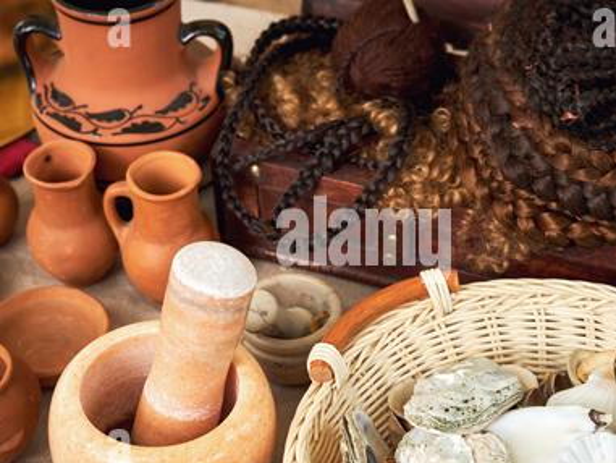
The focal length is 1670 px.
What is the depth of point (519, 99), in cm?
93.2
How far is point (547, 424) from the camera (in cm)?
86.0
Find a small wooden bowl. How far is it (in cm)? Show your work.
Position in the image: (295, 348)
Endpoints: (274, 381), (312, 277)
Size in the image = sqrt((312 - 274)^2 + (381 - 277)^2) = 111 px
Actual size: about 6.5 cm
Depth = focal length * actual size / size in the image = 1670 * 6.5 / 111 = 97.8 cm
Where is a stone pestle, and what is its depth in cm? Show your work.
Position in the image: (194, 344)
Endpoints: (162, 446), (225, 245)
Size in the image = sqrt((225 - 162)^2 + (446 - 245)^2) = 211 px
Actual size: about 10.3 cm
Depth = focal length * actual size / size in the image = 1670 * 10.3 / 211 = 81.5 cm
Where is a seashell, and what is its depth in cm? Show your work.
Position in the image: (544, 437)
Endpoints: (510, 452), (605, 415)
Size in the image = sqrt((605 - 510)^2 + (452 - 415)^2) = 102 px
Actual size: about 5.3 cm
Depth = focal length * actual size / size in the image = 1670 * 5.3 / 102 = 86.8 cm
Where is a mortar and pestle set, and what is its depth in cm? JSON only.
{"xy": [170, 389], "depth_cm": 84.1}
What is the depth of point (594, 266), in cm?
98.3
